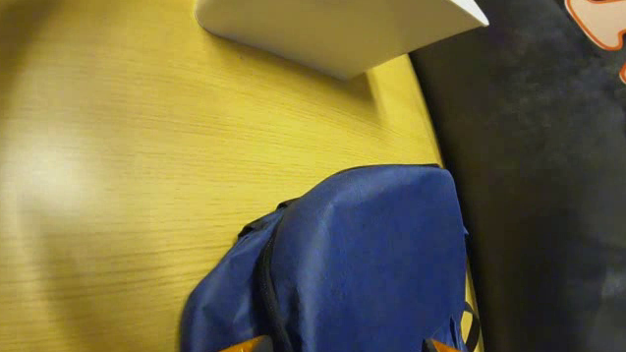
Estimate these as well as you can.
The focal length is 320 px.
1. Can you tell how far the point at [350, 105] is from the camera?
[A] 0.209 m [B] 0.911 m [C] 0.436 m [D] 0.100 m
[C] 0.436 m
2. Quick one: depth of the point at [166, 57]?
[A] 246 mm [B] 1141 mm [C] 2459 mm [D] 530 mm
[A] 246 mm
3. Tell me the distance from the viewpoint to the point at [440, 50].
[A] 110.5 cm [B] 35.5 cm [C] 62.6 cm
[C] 62.6 cm
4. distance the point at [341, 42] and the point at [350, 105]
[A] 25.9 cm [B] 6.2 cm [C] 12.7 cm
[C] 12.7 cm
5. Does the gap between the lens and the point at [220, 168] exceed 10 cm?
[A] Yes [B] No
[A] Yes
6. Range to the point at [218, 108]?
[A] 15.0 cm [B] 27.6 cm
[B] 27.6 cm
